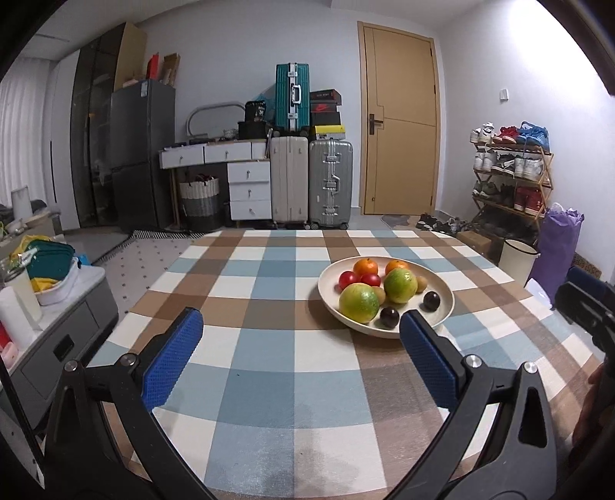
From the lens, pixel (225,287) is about 0.35 m away.
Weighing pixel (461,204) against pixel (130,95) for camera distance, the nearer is pixel (130,95).
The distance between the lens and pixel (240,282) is 0.37 m.
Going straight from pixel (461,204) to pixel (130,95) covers 3.40 m.
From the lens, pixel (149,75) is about 1.59 m away.
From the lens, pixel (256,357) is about 0.23 m away.
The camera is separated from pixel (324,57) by 1.85 m.
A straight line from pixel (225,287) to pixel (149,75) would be 2.58 m long.
